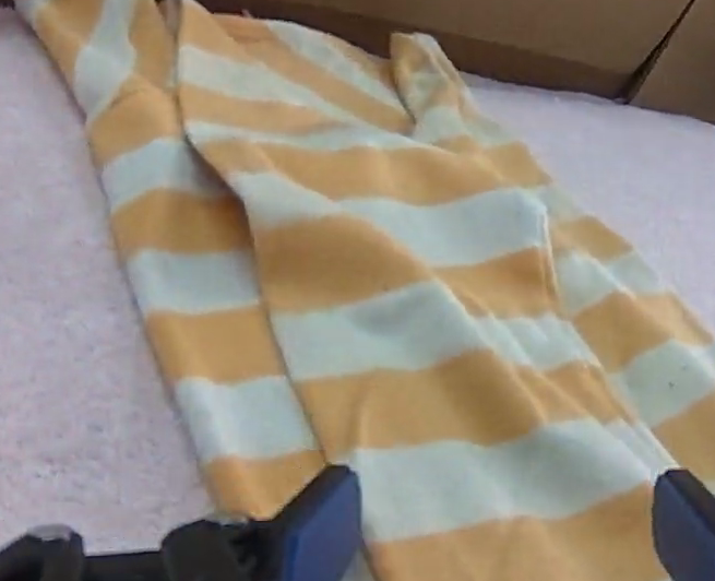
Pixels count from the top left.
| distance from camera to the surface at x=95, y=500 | 16.5 centimetres |
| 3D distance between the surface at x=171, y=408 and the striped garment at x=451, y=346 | 7.9 centimetres |
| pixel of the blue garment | not visible |
